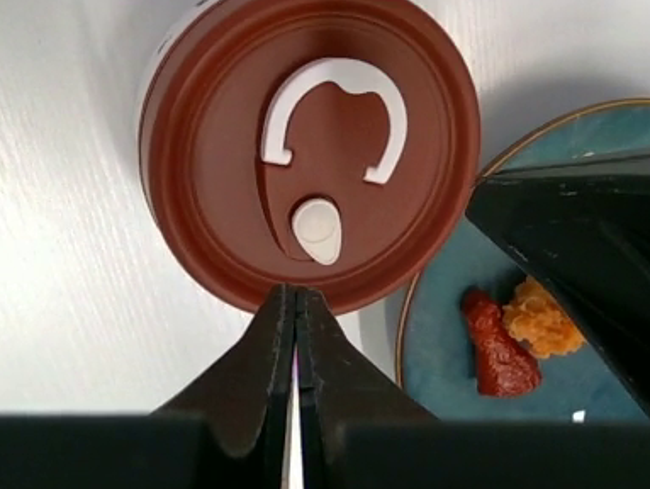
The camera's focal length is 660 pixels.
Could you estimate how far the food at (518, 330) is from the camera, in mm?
310 millimetres or so.
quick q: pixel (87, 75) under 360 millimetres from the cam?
yes
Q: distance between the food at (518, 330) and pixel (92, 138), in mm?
Straight line: 205 millimetres.
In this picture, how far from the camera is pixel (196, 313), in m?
Looks like 0.288 metres.
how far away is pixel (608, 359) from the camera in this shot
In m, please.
0.142 metres or so.
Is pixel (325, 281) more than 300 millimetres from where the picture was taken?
no
